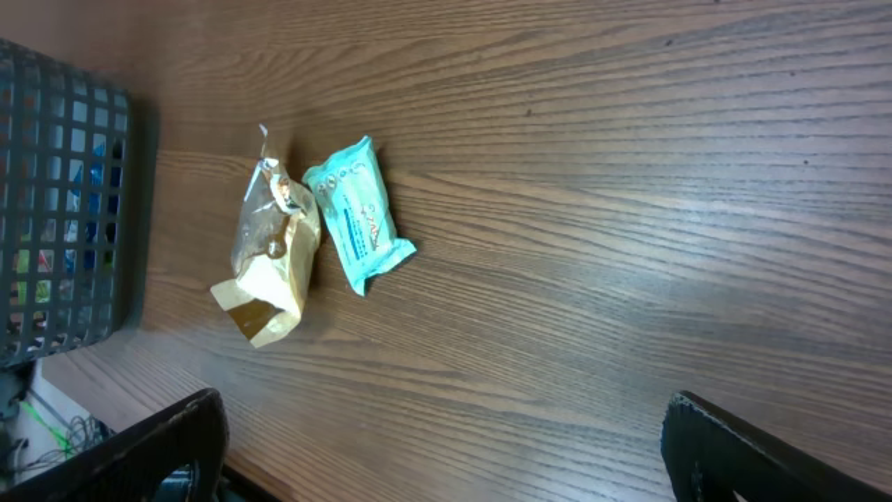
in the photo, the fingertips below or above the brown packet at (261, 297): below
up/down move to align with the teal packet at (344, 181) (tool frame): down by 4.3 cm
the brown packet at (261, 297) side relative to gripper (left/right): left
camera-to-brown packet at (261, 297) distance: 41.3 cm
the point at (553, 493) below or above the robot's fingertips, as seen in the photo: below
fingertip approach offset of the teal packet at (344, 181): 32.5 cm
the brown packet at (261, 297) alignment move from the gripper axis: left by 16.8 cm, down by 14.1 cm
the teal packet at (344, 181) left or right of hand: left
